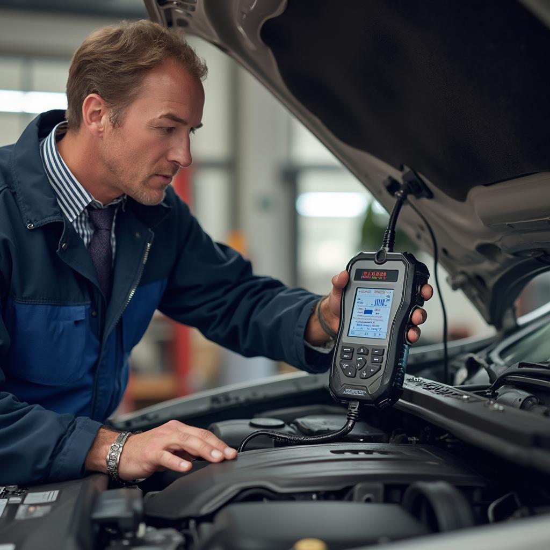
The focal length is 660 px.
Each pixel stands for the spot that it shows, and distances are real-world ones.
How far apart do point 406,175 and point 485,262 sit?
0.96ft

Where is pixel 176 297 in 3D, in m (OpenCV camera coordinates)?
(-0.26, 0.06, 1.73)

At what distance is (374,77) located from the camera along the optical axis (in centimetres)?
122

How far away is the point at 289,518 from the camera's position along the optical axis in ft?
2.55

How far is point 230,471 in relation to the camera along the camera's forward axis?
3.19 feet

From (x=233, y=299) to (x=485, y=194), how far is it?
70 cm

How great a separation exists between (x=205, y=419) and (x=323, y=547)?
0.93m

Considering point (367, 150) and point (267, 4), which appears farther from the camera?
point (367, 150)

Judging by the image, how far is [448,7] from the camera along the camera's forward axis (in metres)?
0.92

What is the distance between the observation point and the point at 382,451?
1042 millimetres

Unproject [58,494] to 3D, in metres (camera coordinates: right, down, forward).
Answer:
(-0.33, 0.34, 1.01)

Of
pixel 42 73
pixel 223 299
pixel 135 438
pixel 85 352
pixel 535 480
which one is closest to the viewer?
pixel 535 480

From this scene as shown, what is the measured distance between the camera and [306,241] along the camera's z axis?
634 centimetres

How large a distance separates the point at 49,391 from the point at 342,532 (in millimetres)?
837

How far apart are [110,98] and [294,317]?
649 millimetres

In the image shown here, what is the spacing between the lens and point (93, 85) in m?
1.52

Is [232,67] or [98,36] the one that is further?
[232,67]

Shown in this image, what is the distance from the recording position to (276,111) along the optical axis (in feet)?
19.9

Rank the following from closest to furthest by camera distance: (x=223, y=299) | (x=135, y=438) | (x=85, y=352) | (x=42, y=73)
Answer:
(x=135, y=438)
(x=85, y=352)
(x=223, y=299)
(x=42, y=73)

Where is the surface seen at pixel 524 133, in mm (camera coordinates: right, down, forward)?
(382, -217, 1007)

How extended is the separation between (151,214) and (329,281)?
492 centimetres

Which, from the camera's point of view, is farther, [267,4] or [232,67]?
[232,67]

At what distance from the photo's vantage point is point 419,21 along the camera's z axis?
994mm
